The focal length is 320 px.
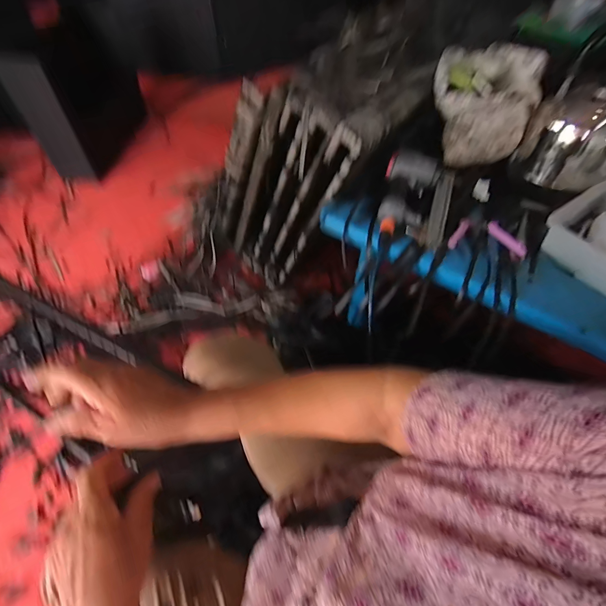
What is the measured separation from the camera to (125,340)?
1.056 meters

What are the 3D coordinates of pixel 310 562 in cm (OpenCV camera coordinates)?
(0.8, 24.7, 30.7)

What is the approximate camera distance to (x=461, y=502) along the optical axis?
219 millimetres

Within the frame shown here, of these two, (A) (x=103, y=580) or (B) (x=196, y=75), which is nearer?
(A) (x=103, y=580)

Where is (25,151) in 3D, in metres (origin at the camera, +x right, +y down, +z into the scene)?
(-1.380, -0.756, 1.610)

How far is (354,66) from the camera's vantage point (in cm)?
73.5

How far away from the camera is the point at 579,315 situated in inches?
23.52

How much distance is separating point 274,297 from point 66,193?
117.5 cm

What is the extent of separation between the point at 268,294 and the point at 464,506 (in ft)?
3.352

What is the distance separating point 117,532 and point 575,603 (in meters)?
0.324

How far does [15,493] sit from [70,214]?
3.622 feet

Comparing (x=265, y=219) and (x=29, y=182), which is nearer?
(x=265, y=219)

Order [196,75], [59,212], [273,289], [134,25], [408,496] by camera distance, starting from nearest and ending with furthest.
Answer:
[408,496] → [273,289] → [59,212] → [134,25] → [196,75]

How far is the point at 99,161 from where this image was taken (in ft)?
5.135

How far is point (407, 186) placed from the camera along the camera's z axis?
2.334 ft

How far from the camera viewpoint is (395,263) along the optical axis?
65.1cm

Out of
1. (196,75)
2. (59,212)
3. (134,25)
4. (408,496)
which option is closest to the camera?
(408,496)

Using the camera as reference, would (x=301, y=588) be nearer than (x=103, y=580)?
No

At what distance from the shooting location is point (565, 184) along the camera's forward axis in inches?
28.53

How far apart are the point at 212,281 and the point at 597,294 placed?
105.9 centimetres

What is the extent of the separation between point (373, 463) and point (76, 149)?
5.685ft

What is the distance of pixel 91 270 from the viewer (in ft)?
4.124

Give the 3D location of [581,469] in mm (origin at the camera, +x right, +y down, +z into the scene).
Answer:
(151, 91, 176)
